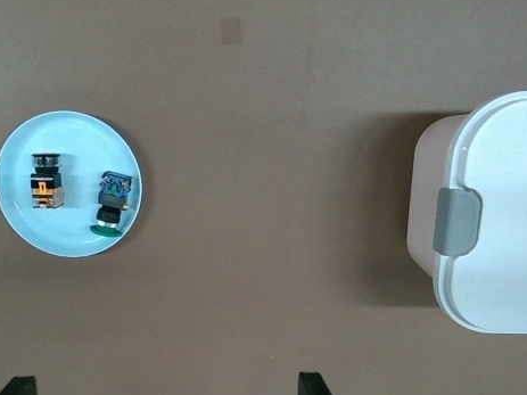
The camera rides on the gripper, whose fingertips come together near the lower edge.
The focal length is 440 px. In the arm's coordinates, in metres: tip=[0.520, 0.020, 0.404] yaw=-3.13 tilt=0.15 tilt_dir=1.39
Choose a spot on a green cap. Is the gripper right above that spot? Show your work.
Green cap: pixel (110, 203)
Where the gripper would land: (199, 187)
Offset right in the picture ≈ -0.108 m
Offset up in the picture ≈ -0.012 m
Picture right, in the arm's axes = (cos(yaw), sin(yaw)) = (cos(-3.13), sin(-3.13)) = (-1.000, -0.012)
Picture up, in the arm's axes = (-sin(yaw), cos(yaw)) = (0.012, -1.000)
Move = offset right * picture right + offset up * picture up = -0.108 * (-1.000, -0.012) + (-0.012) * (0.012, -1.000) = (0.108, 0.013) m
New position = tip + move = (0.520, 0.020) + (0.108, 0.013) = (0.628, 0.033) m
Length of the move = sqrt(0.108^2 + 0.013^2) = 0.109 m
Lined up (within 0.02 m)? 0.109 >= 0.02, so no
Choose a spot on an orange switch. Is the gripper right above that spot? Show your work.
Orange switch: pixel (47, 182)
Where the gripper would land: (199, 187)
Offset right in the picture ≈ -0.182 m
Offset up in the picture ≈ 0.015 m
Picture right, in the arm's axes = (cos(yaw), sin(yaw)) = (cos(-3.13), sin(-3.13)) = (-1.000, -0.012)
Picture up, in the arm's axes = (-sin(yaw), cos(yaw)) = (0.012, -1.000)
Move = offset right * picture right + offset up * picture up = -0.182 * (-1.000, -0.012) + 0.015 * (0.012, -1.000) = (0.182, -0.013) m
New position = tip + move = (0.520, 0.020) + (0.182, -0.013) = (0.702, 0.007) m
Length of the move = sqrt(0.182^2 + (-0.013)^2) = 0.182 m
Lined up (within 0.02 m)? 0.182 >= 0.02, so no
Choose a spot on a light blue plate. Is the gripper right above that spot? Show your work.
Light blue plate: pixel (74, 145)
Where the gripper would land: (199, 187)
Offset right in the picture ≈ -0.156 m
Offset up in the picture ≈ 0.057 m
Picture right, in the arm's axes = (cos(yaw), sin(yaw)) = (cos(-3.13), sin(-3.13)) = (-1.000, -0.012)
Picture up, in the arm's axes = (-sin(yaw), cos(yaw)) = (0.012, -1.000)
Move = offset right * picture right + offset up * picture up = -0.156 * (-1.000, -0.012) + 0.057 * (0.012, -1.000) = (0.157, -0.055) m
New position = tip + move = (0.520, 0.020) + (0.157, -0.055) = (0.677, -0.035) m
Length of the move = sqrt(0.157^2 + (-0.055)^2) = 0.166 m
Lined up (within 0.02 m)? 0.166 >= 0.02, so no
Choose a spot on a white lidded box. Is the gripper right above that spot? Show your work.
White lidded box: pixel (502, 211)
Where the gripper would land: (199, 187)
Offset right in the picture ≈ 0.289 m
Offset up in the picture ≈ 0.001 m
Picture right, in the arm's axes = (cos(yaw), sin(yaw)) = (cos(-3.13), sin(-3.13)) = (-1.000, -0.012)
Picture up, in the arm's axes = (-sin(yaw), cos(yaw)) = (0.012, -1.000)
Move = offset right * picture right + offset up * picture up = 0.289 * (-1.000, -0.012) + 0.001 * (0.012, -1.000) = (-0.289, -0.004) m
New position = tip + move = (0.520, 0.020) + (-0.289, -0.004) = (0.231, 0.016) m
Length of the move = sqrt((-0.289)^2 + (-0.004)^2) = 0.289 m
Lined up (within 0.02 m)? 0.289 >= 0.02, so no
